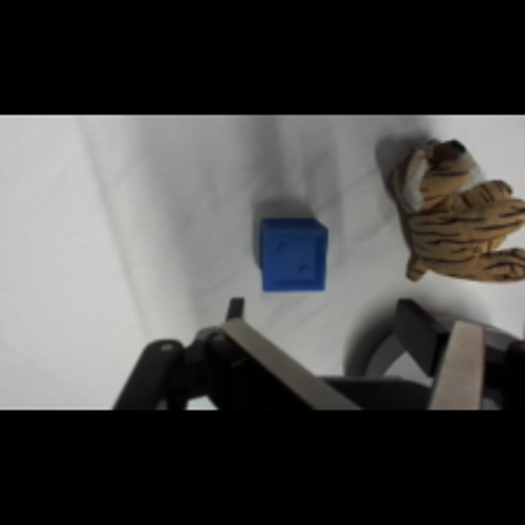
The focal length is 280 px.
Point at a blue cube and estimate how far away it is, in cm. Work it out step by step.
Location: (294, 254)
Opposite edges: (261, 255), (324, 255)
Apparent size = 324 - 261 = 63 px
Actual size ≈ 5.5 cm
Depth = focal length * actual size / apparent size = 280 * 5.5 / 63 = 24.4 cm
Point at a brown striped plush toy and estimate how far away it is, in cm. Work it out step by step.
Location: (460, 214)
Opposite edges: (457, 141), (457, 277)
Apparent size = 277 - 141 = 136 px
Actual size ≈ 11.6 cm
Depth = focal length * actual size / apparent size = 280 * 11.6 / 136 = 23.9 cm
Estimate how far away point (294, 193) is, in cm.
27.8
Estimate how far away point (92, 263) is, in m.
0.290
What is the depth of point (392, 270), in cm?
30.4
